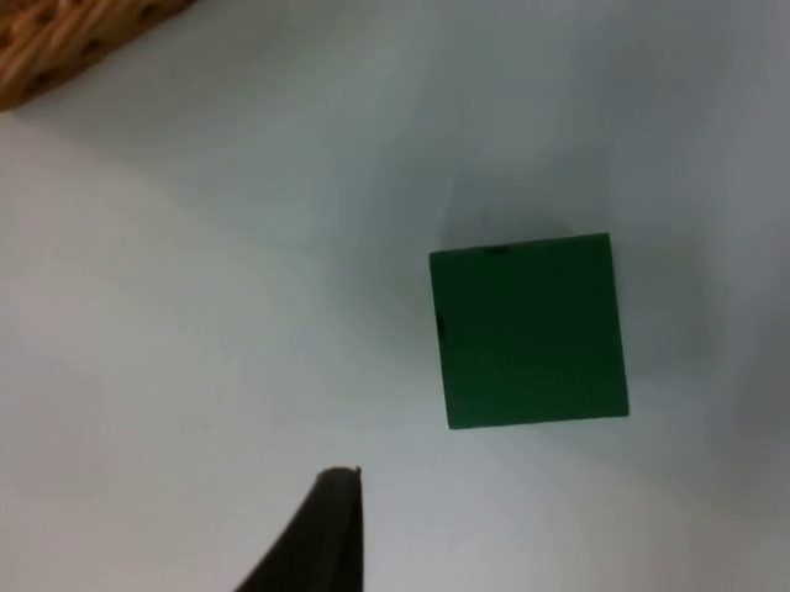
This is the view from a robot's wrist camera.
1. Where would the basket at (53, 40) land, top or bottom, once the image is given a quarter-turn clockwise?
top
2. To reach the green cube at (527, 323) from the image centre, should the gripper move towards or away from the image's left edge?
away from
